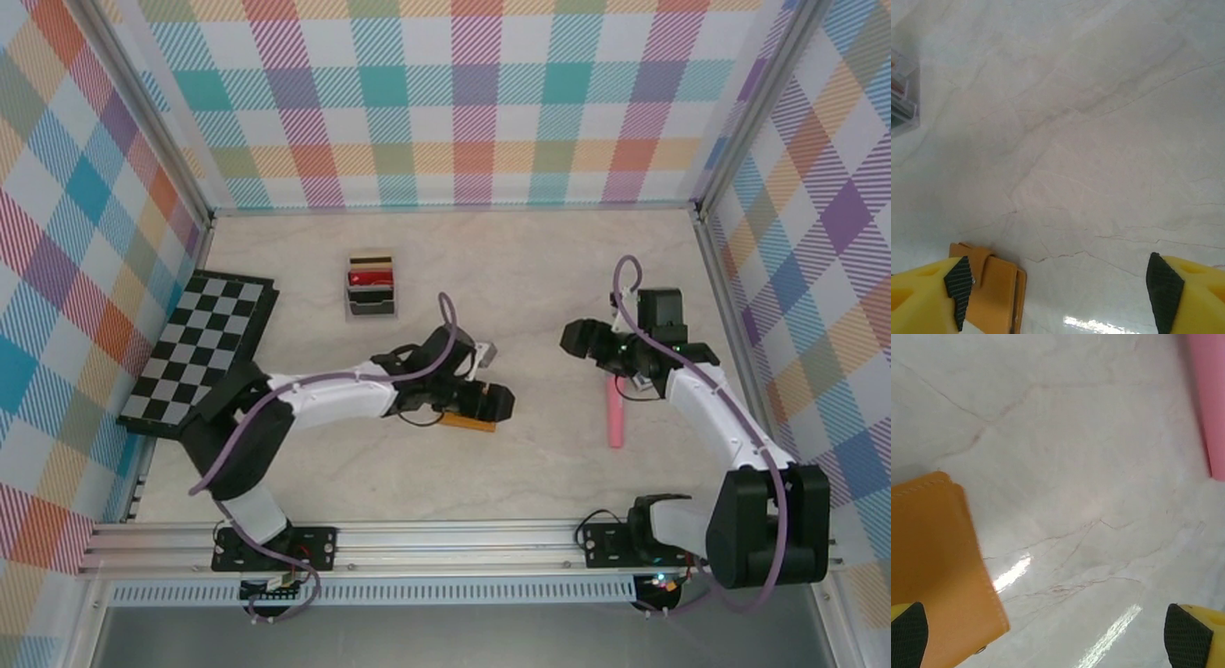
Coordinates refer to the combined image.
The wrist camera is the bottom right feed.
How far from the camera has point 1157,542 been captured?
9.04 inches

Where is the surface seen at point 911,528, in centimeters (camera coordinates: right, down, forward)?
(-5.5, 1.0, 11.7)

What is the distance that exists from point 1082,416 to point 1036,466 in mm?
45

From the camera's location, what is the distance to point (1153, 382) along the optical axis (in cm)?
22.8

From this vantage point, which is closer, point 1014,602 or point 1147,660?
point 1014,602

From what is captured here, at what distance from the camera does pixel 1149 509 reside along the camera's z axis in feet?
0.737

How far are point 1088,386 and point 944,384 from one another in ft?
0.288

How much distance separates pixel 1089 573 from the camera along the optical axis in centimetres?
19.0

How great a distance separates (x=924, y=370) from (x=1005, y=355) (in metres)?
0.043

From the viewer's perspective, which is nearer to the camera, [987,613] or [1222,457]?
[987,613]

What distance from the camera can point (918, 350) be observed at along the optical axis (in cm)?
13.3

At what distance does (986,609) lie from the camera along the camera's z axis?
135 millimetres

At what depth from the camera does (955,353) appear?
5.60 inches

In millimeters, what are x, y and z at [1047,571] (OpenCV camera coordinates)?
(-6, 38, 172)

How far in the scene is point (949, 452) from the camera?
0.141 metres

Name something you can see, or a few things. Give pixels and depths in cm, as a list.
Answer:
- snapped-shut card holder (894,548): 11.3 cm

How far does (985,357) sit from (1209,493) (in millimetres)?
211

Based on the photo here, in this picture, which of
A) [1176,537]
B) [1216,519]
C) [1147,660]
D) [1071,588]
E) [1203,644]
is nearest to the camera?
[1203,644]
